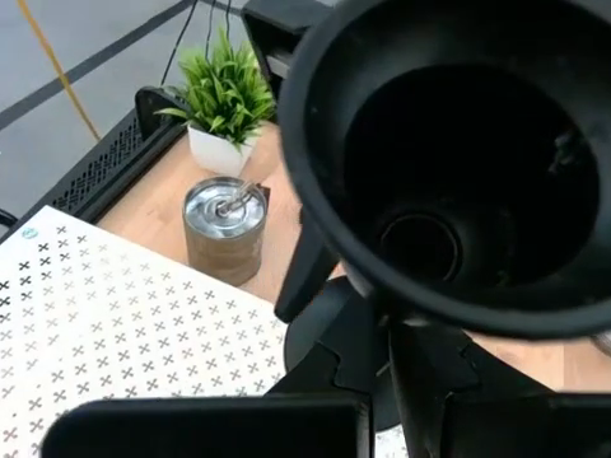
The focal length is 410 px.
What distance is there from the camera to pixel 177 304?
0.894ft

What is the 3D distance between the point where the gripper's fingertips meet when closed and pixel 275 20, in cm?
10.3

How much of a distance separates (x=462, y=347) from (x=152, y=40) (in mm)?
2461

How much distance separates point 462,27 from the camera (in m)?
0.07

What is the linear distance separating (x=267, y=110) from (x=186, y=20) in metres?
2.23

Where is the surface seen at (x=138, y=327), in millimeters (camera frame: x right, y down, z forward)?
(-102, 61, 260)

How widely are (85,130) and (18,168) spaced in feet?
0.94

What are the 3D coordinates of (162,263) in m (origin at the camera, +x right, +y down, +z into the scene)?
(-0.097, 0.024, 0.289)

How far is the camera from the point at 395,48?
0.235 feet

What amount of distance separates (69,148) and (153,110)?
129.9cm

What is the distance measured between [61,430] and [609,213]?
0.267 ft

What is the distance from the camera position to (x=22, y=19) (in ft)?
6.85

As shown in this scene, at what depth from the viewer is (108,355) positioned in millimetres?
248

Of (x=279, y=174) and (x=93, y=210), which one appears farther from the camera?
(x=279, y=174)

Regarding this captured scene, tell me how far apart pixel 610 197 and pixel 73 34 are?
2520 mm

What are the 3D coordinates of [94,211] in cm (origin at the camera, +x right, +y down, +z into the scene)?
(-22.4, -1.8, 45.6)

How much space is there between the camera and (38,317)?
0.26 meters

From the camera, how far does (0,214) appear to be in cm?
115.4

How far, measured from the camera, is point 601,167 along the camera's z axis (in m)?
0.07

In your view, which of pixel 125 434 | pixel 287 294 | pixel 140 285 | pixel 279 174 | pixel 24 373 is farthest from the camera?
pixel 279 174

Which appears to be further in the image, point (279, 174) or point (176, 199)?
point (279, 174)

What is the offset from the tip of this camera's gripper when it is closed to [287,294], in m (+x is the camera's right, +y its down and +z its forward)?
(-0.024, -0.001, 0.017)

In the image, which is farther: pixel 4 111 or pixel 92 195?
pixel 4 111

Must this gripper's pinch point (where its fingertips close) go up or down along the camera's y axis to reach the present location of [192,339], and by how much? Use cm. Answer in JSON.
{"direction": "down", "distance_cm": 4.8}

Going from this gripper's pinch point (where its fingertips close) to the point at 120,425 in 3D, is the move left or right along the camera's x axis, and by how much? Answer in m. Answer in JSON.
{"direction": "left", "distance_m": 0.035}

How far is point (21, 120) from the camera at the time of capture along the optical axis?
5.555ft

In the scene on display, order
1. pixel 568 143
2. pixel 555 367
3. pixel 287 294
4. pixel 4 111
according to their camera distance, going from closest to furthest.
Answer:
pixel 568 143
pixel 287 294
pixel 555 367
pixel 4 111
